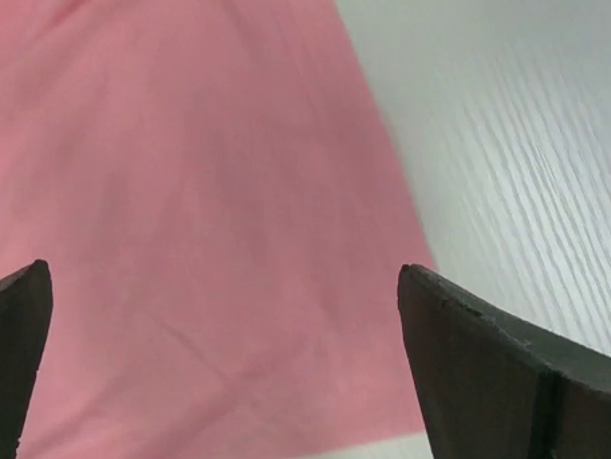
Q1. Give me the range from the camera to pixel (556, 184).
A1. About 226 mm.

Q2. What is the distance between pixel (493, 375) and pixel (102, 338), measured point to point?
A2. About 208 mm.

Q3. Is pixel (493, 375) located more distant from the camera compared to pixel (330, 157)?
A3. No.

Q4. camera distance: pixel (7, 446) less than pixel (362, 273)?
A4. Yes.

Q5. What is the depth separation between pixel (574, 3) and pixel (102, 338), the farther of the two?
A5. About 48 mm.

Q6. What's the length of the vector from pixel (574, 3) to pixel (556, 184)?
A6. About 66 mm.

